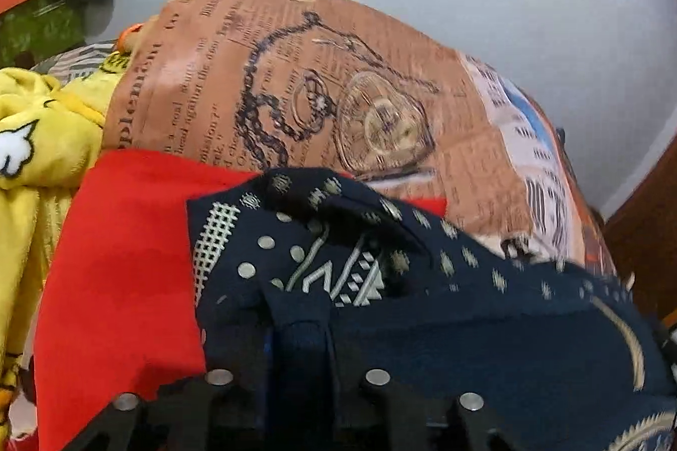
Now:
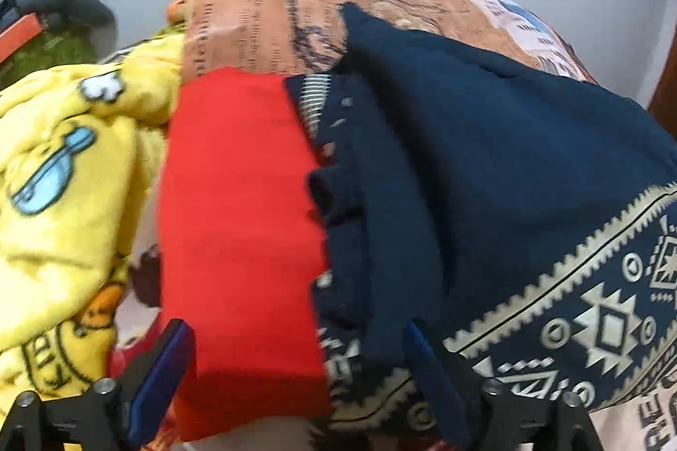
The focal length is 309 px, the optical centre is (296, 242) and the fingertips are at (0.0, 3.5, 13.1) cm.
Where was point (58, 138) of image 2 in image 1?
out of view
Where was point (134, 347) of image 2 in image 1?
[24, 441]
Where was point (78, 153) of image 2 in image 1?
out of view
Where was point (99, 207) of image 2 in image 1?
out of view
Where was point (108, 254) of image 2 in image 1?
out of view
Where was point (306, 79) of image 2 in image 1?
[212, 210]
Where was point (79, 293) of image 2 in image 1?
out of view
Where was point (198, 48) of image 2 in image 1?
[128, 105]
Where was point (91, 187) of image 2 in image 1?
out of view
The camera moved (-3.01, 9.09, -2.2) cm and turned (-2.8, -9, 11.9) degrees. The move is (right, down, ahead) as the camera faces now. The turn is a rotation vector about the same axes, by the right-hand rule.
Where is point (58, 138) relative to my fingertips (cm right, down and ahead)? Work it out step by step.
In image 1: out of view, so can't triangulate
Depth ≈ 14.4 cm
Right of the camera ≈ -15.1 cm
Down from the camera ≈ -6.6 cm
Offset = (right, down, depth) - fingertips = (-15.1, -6.6, 14.4) - (0.0, 3.5, 13.1) = (-15.1, -10.1, 1.3) cm
Between the fingers? no
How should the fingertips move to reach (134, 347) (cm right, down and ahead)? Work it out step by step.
In image 1: (24, 441)
Lens distortion: too large to triangulate
Depth ≈ 15.8 cm
Right of the camera ≈ -9.6 cm
Down from the camera ≈ 6.3 cm
Offset = (right, down, depth) - fingertips = (-9.6, 6.3, 15.8) - (0.0, 3.5, 13.1) = (-9.6, 2.8, 2.7) cm
Between the fingers? no
